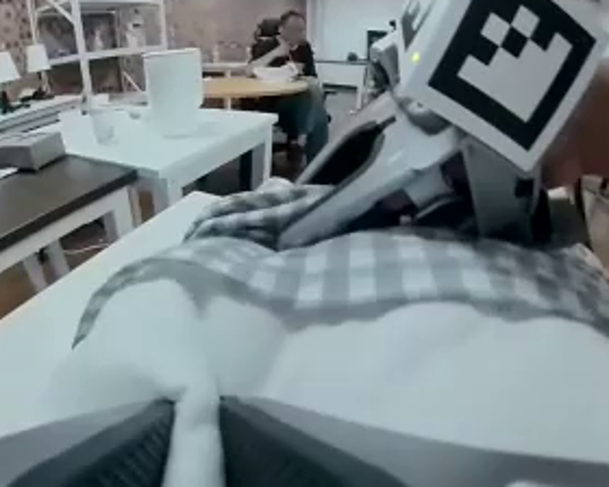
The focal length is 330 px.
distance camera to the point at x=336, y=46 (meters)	5.84
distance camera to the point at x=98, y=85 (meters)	2.53
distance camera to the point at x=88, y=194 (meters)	0.52
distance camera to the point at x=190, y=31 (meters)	3.51
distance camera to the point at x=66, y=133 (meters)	0.71
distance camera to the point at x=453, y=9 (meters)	0.11
